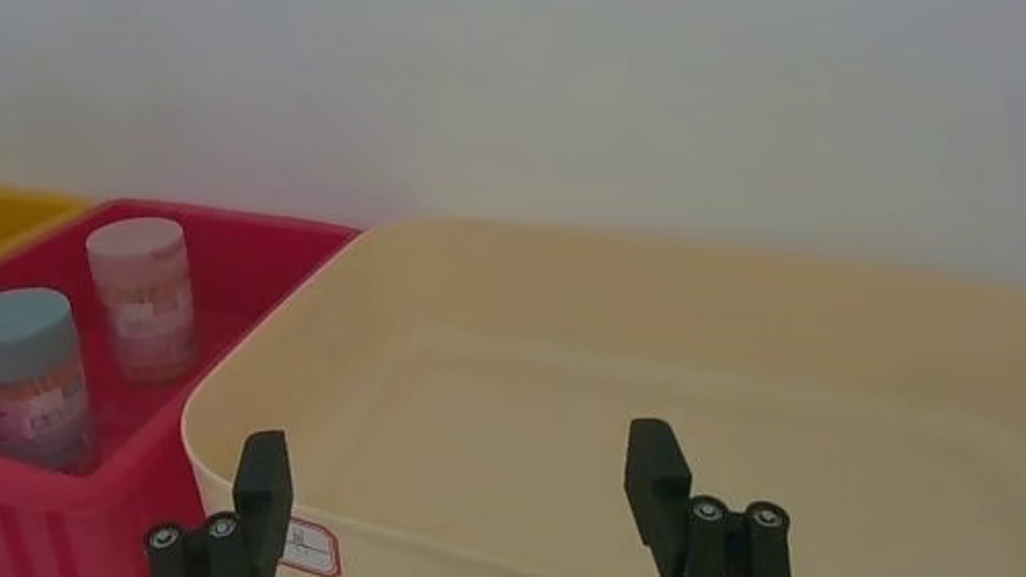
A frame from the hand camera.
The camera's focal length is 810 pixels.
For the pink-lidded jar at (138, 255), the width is 0.043 m.
